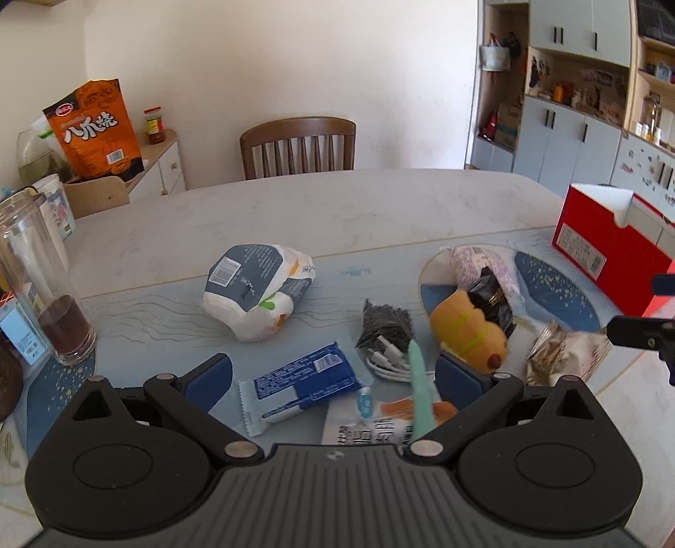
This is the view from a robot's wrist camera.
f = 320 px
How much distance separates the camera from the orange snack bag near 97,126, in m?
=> 0.469
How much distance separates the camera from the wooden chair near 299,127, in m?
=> 1.072
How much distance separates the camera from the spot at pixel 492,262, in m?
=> 0.316
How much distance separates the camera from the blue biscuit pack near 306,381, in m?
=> 0.225
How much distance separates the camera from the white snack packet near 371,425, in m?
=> 0.204
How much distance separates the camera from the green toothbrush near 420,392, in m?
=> 0.212
